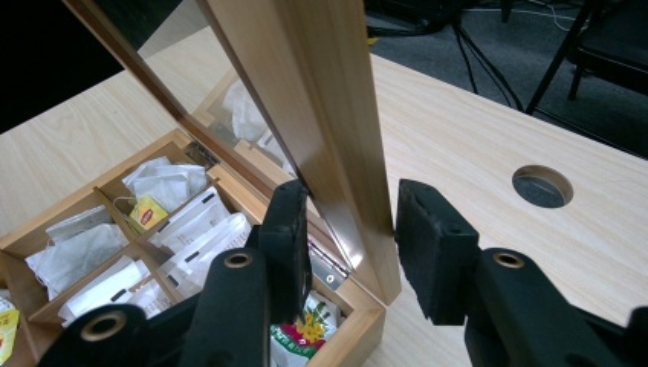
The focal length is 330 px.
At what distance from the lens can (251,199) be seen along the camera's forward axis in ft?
0.763

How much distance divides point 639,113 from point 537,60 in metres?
0.430

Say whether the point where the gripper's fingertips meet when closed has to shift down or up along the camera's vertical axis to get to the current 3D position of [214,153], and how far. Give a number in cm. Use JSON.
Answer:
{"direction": "up", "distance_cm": 2.9}

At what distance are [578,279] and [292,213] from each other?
0.270 m

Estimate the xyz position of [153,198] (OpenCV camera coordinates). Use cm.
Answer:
(-12.9, 1.1, 25.2)

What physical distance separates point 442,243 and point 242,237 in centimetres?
18.3

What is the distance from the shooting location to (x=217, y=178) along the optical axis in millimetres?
248

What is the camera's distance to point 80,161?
1.270 feet

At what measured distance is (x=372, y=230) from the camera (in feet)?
0.310

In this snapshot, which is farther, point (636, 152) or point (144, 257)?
point (636, 152)

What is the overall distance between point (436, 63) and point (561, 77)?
0.486 m

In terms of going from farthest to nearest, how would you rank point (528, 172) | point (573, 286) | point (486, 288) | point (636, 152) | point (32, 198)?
point (636, 152) > point (32, 198) > point (528, 172) > point (573, 286) > point (486, 288)

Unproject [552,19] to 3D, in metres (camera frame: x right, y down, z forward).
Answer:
(1.108, -0.792, 1.592)

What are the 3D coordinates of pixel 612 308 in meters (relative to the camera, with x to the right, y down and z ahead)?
(0.205, 0.089, 0.234)

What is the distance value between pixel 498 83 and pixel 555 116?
10.77 inches

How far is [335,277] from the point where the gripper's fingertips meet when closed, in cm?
9.4

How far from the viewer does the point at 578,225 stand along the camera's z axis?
0.904ft

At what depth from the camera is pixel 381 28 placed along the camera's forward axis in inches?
65.62

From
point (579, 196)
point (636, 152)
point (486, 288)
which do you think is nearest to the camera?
point (486, 288)

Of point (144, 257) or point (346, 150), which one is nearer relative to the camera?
point (346, 150)

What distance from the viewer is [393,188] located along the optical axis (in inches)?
12.43

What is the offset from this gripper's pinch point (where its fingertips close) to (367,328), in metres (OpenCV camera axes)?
(0.014, 0.069, 0.061)

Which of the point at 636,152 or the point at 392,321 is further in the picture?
the point at 636,152

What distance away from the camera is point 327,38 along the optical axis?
50mm

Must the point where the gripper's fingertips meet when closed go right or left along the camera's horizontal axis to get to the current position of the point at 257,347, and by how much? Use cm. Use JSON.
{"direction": "left", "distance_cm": 1.8}

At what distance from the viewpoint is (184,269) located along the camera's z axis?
21.6 centimetres
